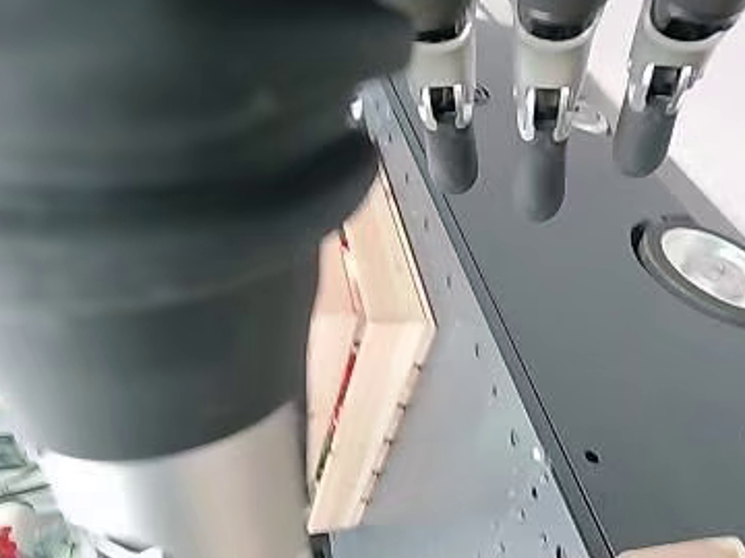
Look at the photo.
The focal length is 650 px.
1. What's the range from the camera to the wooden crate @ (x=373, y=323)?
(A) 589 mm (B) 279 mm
A
